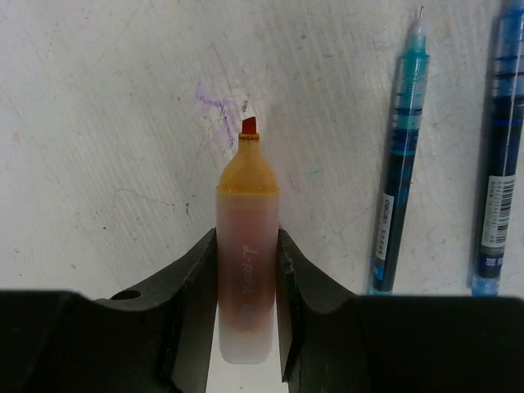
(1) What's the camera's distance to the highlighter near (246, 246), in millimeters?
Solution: about 119mm
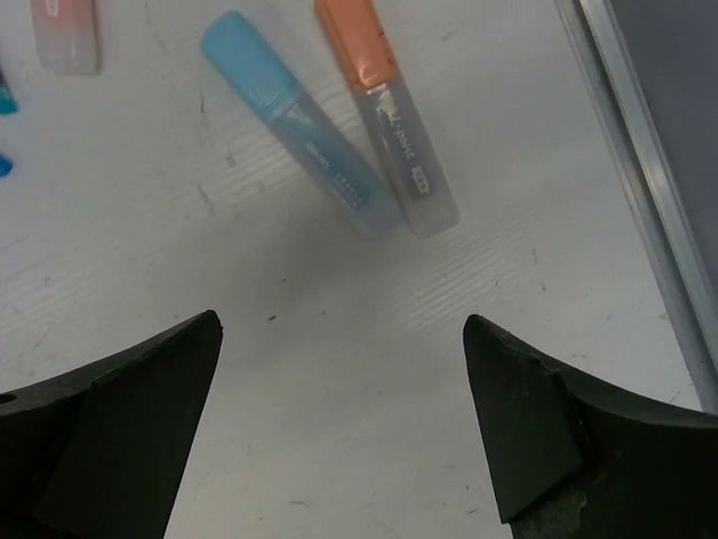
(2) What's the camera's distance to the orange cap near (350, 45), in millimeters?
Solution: about 188mm
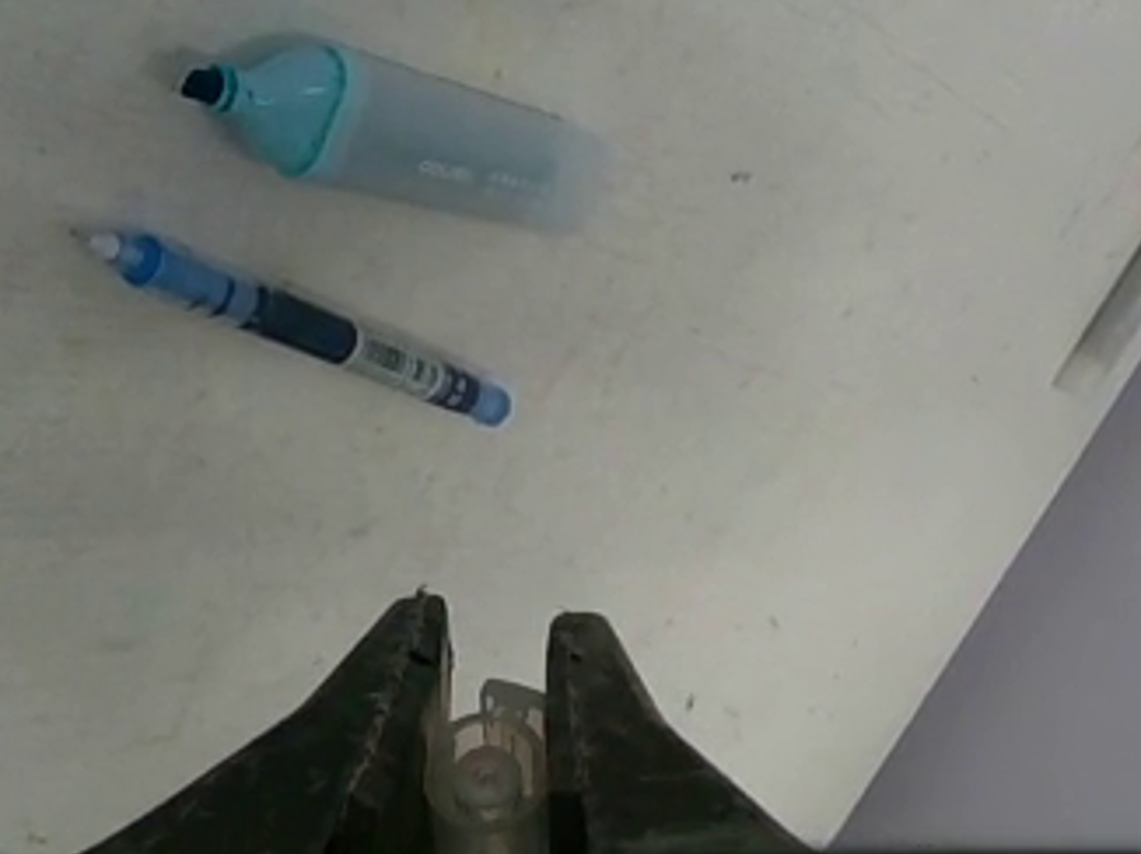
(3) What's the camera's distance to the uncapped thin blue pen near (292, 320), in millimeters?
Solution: about 254mm
